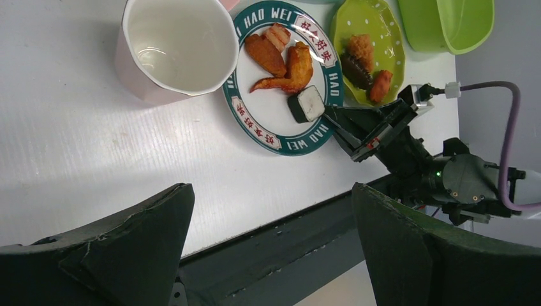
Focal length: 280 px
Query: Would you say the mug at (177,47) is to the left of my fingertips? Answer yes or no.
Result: yes
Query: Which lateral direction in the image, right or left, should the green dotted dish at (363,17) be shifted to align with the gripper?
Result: left
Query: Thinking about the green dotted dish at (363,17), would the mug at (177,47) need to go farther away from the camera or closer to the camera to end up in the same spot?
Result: farther
